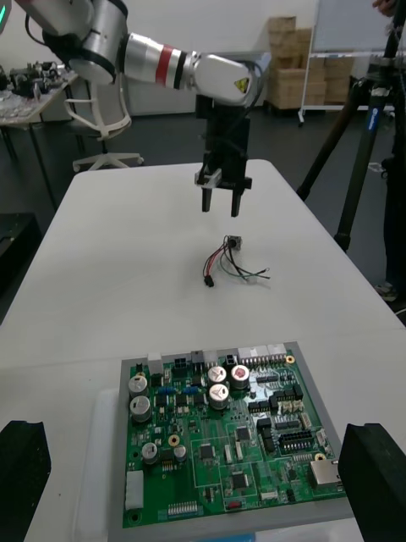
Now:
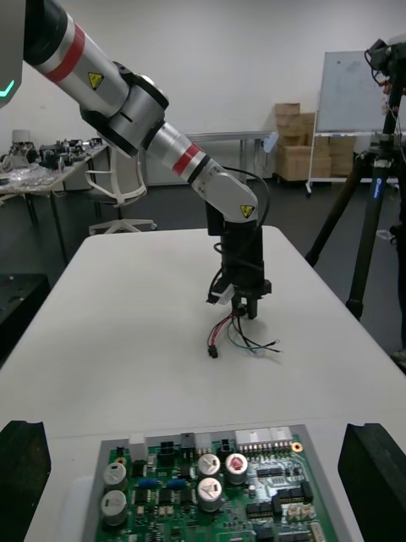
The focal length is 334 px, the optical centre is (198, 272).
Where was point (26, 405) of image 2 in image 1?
[41, 336]
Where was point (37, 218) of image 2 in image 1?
[16, 153]
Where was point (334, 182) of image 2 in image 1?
[328, 110]
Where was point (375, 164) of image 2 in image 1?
[373, 93]
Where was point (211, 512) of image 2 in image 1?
[220, 409]
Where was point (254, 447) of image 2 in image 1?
[254, 360]
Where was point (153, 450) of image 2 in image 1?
[168, 365]
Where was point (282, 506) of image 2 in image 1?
[278, 403]
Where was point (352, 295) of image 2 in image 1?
[340, 229]
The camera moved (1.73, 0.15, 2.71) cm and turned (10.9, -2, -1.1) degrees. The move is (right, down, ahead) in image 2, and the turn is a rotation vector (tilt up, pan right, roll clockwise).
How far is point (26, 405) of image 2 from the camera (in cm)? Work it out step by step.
Match in image 1: (41, 336)
Lens distortion: small
Corrected for the turn = (41, 336) rotated by (-10.9, 2, 1.1) degrees = (45, 400)
Disparity in x = 45 - 26 = 19 px
Pixels from centre = 45 - 198 = -153 px
Depth = (focal length × move right - pixels from centre × move ahead) / disparity = (334 × 1.73 - (-153) × 2.71) / 19 = (577.82 - (-414.63)) / 19 = 992.45 / 19 = 52.2 cm
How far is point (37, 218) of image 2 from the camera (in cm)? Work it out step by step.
Match in image 1: (16, 153)
Lens distortion: small
Corrected for the turn = (16, 153) rotated by (-10.9, 2, 1.1) degrees = (41, 219)
Disparity in x = 41 - 37 = 4 px, too small to triangulate
Estimated depth ≈ 406.0 cm
